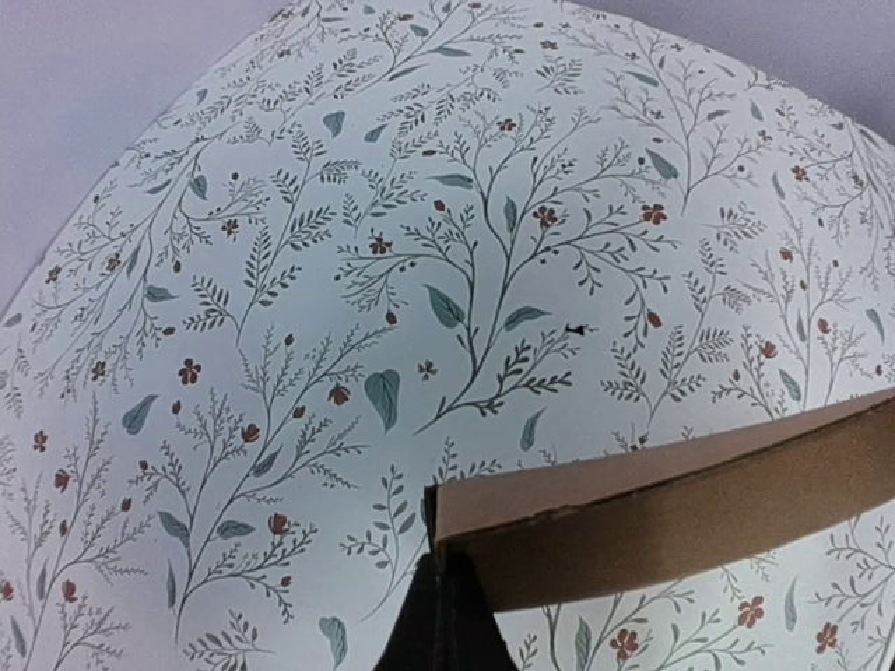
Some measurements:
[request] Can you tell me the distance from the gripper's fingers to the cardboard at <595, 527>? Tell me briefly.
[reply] Distance is 3.3 cm.
